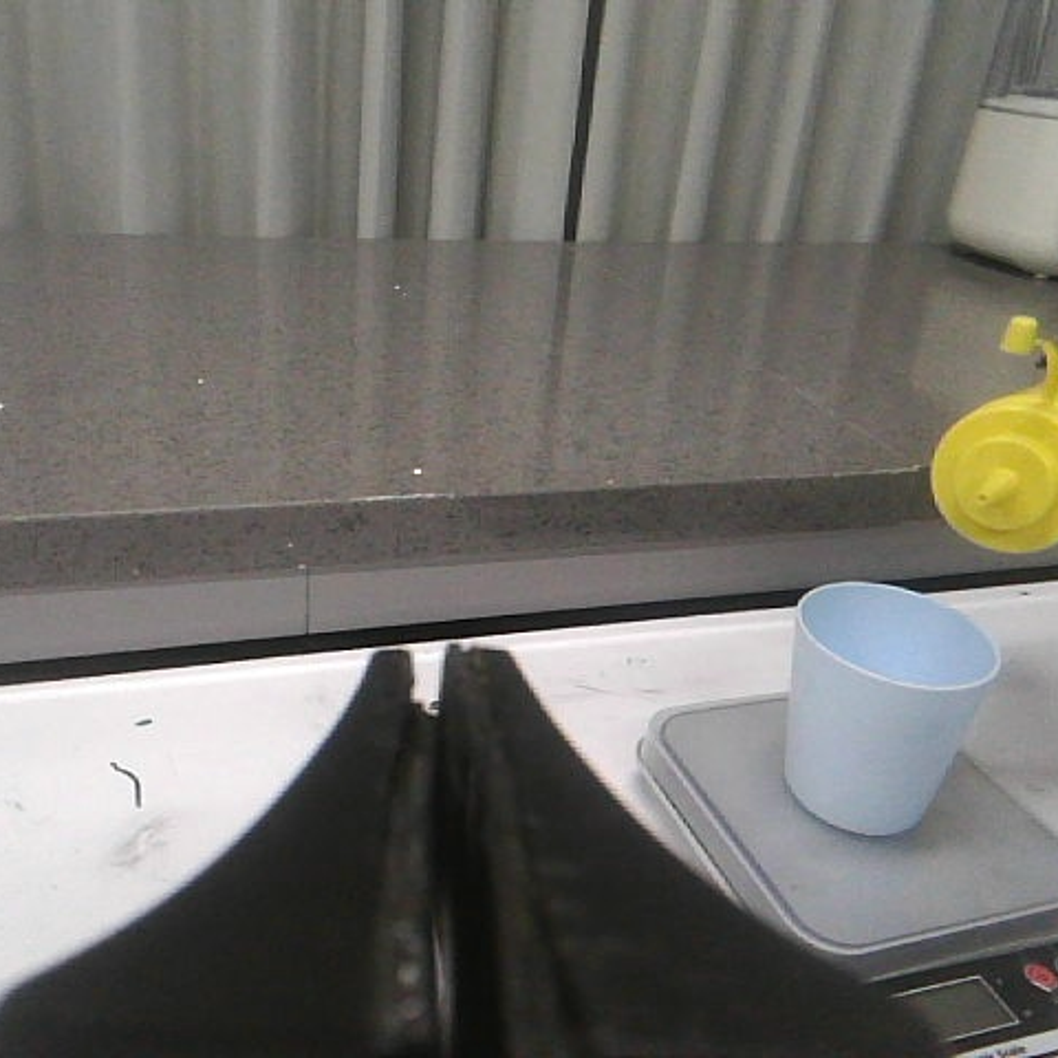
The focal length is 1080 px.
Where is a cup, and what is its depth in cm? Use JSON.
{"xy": [902, 710], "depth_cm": 40.7}
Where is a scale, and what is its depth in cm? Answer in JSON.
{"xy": [966, 915], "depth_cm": 41.3}
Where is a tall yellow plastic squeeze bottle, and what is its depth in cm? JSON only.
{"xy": [1030, 468], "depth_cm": 42.7}
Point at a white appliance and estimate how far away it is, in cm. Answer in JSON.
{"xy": [1050, 199], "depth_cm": 112.6}
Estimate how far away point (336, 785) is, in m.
0.092
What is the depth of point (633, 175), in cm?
123.3
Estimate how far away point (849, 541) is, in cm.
68.6
